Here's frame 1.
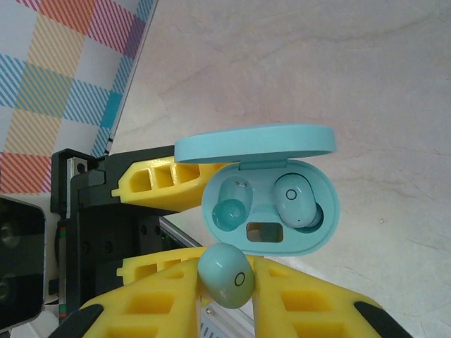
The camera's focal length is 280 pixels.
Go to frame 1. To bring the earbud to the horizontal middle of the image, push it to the left.
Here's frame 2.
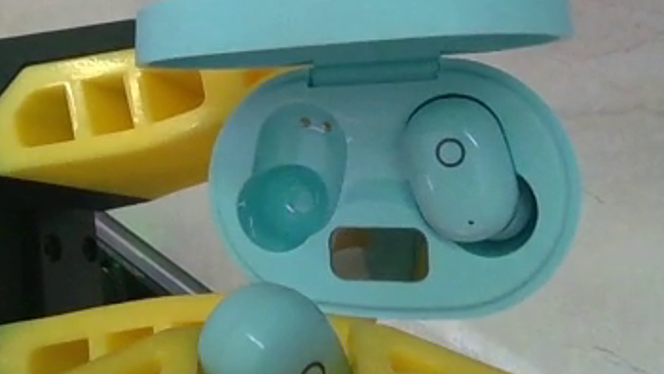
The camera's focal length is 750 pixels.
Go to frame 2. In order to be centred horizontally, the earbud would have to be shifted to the left.
